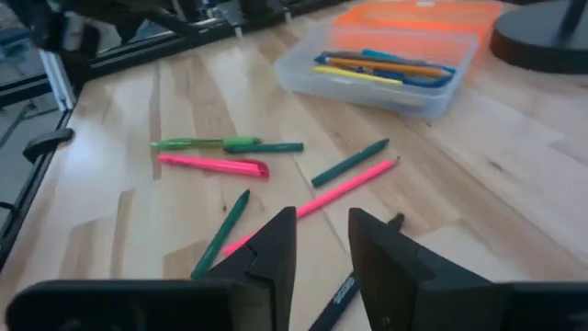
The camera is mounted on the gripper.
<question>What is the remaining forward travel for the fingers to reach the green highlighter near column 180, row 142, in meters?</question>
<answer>Approximately 0.232 metres.</answer>
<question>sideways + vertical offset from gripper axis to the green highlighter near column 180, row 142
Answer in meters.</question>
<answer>It's 0.141 metres to the left and 0.038 metres down.</answer>
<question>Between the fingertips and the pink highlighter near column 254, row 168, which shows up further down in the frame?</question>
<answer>In the frame, the fingertips appear further down.</answer>
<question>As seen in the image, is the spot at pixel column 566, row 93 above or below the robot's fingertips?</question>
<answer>In the image, the spot at pixel column 566, row 93 is above the robot's fingertips.</answer>
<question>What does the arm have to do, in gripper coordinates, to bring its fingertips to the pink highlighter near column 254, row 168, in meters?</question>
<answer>The hand-frame displacement from the fingertips to the pink highlighter near column 254, row 168 is 0.049 metres to the left, 0.044 metres down and 0.166 metres forward.</answer>
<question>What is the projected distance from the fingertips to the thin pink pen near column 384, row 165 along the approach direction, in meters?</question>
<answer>0.149 metres from the fingertips.</answer>
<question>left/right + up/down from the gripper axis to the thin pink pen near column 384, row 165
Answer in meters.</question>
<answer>The alignment correction needed for the thin pink pen near column 384, row 165 in the gripper's own frame is 0.067 metres to the right and 0.035 metres down.</answer>
